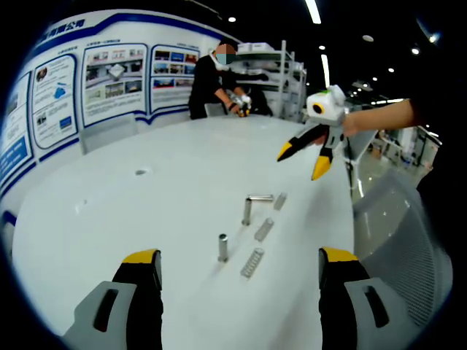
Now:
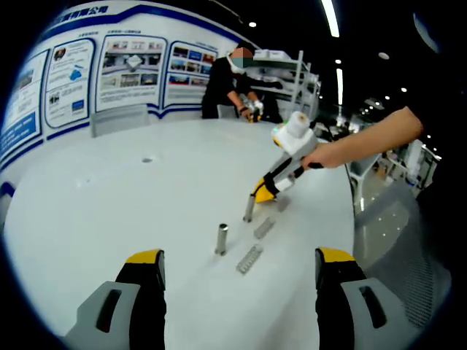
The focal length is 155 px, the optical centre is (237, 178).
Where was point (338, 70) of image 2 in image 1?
[322, 56]
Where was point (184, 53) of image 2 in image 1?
[166, 56]
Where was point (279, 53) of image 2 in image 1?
[262, 45]
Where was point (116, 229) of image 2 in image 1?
[120, 249]
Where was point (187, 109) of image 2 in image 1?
[174, 111]
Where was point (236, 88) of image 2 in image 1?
[222, 85]
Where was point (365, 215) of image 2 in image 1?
[365, 202]
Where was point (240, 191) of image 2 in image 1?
[236, 194]
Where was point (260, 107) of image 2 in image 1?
[247, 101]
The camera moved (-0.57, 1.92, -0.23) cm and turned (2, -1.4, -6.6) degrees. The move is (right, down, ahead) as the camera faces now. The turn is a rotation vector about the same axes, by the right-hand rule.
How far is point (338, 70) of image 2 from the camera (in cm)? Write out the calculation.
In image 1: (322, 56)
Lens distortion: too large to triangulate
Depth: about 303.2 cm
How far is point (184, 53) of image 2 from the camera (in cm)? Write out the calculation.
In image 1: (166, 56)
Lens distortion: too large to triangulate
Depth: about 167.1 cm
